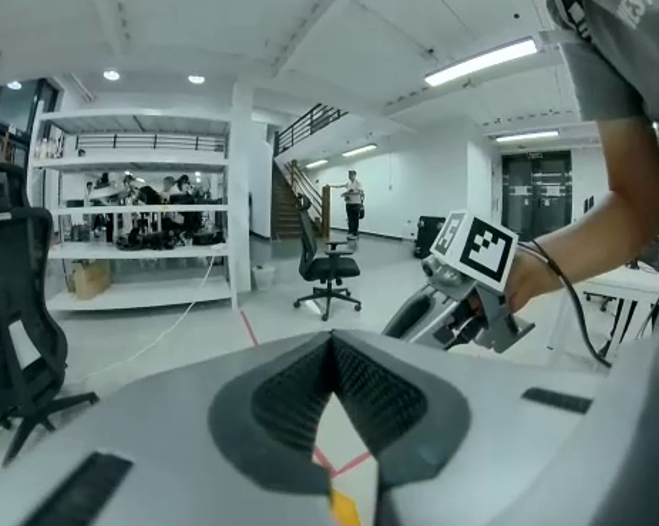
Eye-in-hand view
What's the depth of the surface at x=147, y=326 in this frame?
5.6 ft

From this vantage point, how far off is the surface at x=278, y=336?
6.0 ft

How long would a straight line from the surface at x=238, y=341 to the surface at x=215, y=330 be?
1.0 ft

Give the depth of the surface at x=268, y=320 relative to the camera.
6.8 ft

